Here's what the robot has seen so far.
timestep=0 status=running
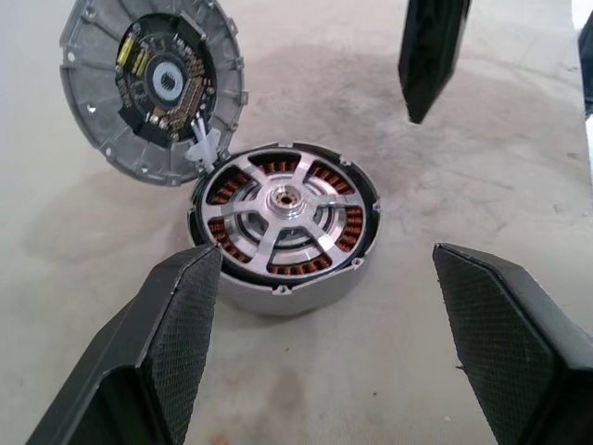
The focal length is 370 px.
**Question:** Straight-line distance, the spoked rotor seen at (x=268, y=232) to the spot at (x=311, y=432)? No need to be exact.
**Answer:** 7 cm

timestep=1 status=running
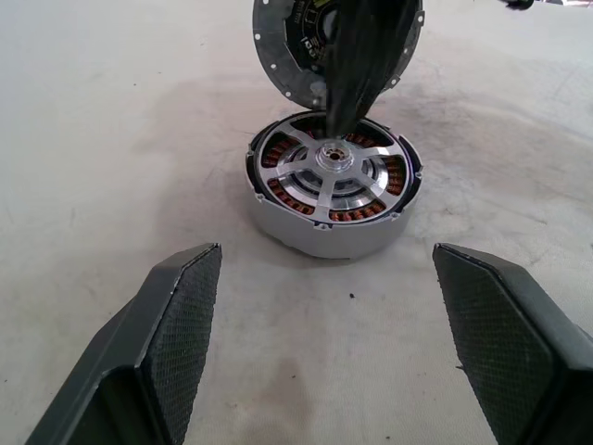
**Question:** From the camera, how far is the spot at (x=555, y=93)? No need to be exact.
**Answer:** 29 cm

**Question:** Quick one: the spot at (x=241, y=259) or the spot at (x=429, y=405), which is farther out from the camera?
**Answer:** the spot at (x=241, y=259)

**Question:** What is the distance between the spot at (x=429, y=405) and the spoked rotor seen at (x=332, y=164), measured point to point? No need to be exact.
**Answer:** 11 cm

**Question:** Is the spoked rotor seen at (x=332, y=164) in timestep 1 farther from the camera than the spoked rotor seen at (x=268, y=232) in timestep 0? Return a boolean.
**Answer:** true

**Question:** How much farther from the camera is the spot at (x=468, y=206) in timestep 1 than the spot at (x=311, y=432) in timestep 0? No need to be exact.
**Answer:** 8 cm

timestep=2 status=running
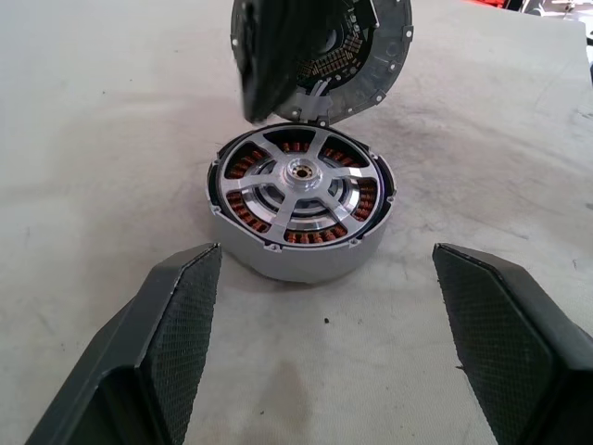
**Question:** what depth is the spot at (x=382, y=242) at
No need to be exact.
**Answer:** 19 cm

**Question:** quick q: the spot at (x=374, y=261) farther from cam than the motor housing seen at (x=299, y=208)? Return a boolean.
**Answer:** true

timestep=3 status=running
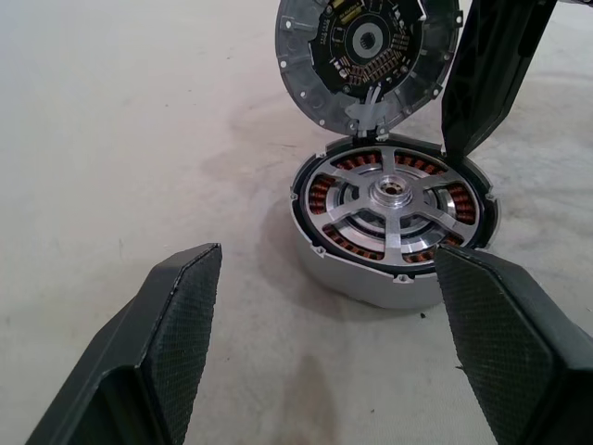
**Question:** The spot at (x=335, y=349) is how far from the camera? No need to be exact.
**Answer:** 14 cm

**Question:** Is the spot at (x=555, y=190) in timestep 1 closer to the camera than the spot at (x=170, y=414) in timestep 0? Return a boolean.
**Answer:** false

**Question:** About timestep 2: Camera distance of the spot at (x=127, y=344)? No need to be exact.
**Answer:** 6 cm

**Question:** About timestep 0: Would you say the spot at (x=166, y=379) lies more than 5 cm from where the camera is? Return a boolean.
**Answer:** true

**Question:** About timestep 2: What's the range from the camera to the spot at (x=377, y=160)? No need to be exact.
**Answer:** 17 cm

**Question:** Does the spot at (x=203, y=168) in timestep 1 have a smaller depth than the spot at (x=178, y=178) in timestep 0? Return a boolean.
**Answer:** false

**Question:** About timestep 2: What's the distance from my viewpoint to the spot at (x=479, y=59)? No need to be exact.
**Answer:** 34 cm

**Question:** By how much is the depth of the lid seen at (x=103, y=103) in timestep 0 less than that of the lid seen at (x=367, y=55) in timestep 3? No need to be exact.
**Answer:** 3 cm

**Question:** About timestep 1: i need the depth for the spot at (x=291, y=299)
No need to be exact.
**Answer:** 15 cm

